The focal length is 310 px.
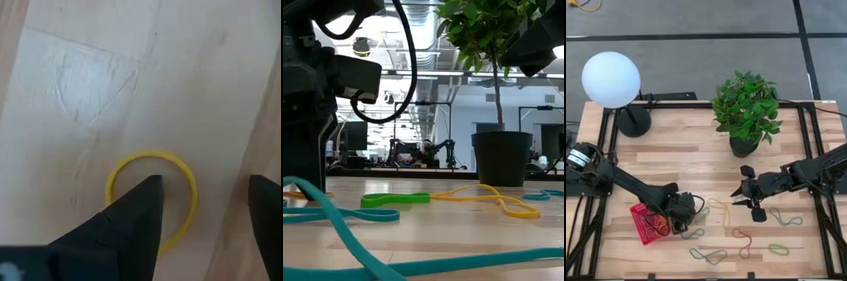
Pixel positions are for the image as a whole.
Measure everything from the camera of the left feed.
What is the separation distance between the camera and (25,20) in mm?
111

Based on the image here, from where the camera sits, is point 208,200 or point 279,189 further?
point 208,200

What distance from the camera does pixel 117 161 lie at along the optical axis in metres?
0.11

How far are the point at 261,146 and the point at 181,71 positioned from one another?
3.8cm

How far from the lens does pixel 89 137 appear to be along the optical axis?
112 millimetres

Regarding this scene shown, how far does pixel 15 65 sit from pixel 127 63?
40 mm

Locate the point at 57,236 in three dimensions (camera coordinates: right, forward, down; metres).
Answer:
(-0.030, 0.118, 0.036)

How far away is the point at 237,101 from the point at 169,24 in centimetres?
3.5

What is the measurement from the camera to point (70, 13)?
0.11 metres

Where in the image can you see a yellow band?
(194, 191)

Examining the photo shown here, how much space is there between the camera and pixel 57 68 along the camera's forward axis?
4.37 inches

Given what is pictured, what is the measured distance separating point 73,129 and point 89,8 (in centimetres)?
4.2

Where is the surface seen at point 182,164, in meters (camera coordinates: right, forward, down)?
(0.015, 0.108, 0.008)

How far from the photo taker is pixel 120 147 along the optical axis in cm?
11.1

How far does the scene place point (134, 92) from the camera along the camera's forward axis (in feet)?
0.35

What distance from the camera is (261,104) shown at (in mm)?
102
